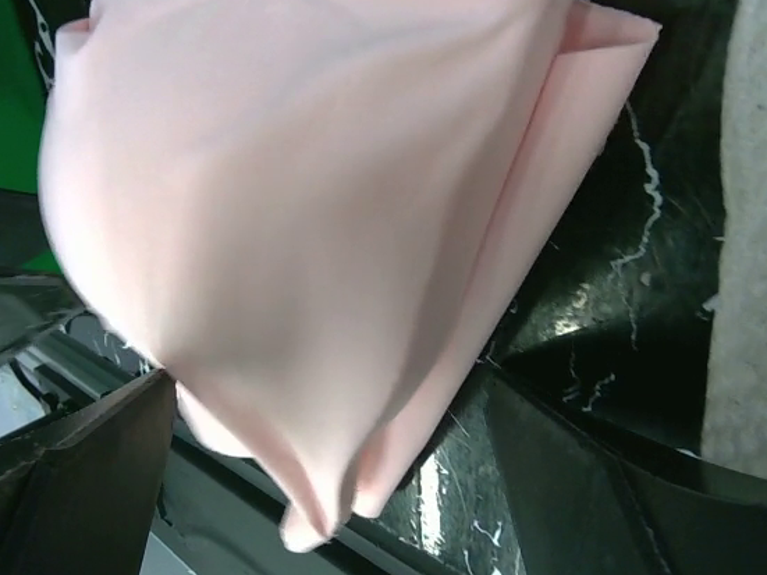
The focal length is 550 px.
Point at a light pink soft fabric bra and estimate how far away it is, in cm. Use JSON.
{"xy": [311, 176], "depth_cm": 10.9}
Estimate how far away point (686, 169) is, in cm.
10.1
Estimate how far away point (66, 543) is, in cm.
9.0
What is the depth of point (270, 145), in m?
0.109
